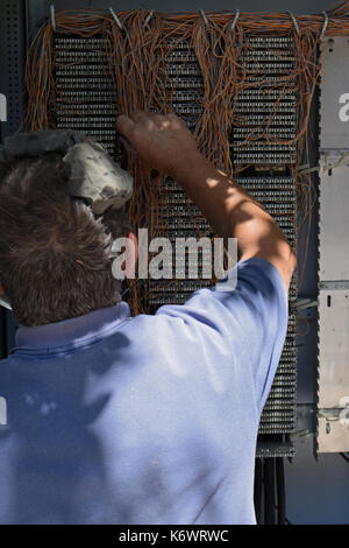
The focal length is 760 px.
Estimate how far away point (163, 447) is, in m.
1.03
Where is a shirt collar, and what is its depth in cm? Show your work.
Pixel: (72, 330)
Opposite edges: (13, 350), (129, 315)
Size in pixels = √((129 - 13)² + (350 - 315)²) = 121 px
Real size ≈ 17.0 cm
Distance = focal length × real size / size in pixels = 760 × 17.0 / 121 = 106.8 cm
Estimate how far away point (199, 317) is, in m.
1.11
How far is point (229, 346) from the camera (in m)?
1.09
